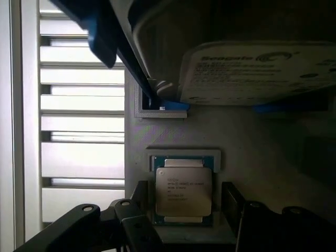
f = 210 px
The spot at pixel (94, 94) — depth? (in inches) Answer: 6.8 in from the camera.
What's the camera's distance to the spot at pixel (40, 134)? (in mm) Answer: Maybe 176 mm.
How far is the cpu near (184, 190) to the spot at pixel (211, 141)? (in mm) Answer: I get 44 mm.
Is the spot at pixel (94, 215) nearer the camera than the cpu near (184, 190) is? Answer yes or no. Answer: yes
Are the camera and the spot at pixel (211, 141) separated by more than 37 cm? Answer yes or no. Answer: no
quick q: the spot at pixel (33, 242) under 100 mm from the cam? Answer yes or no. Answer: yes
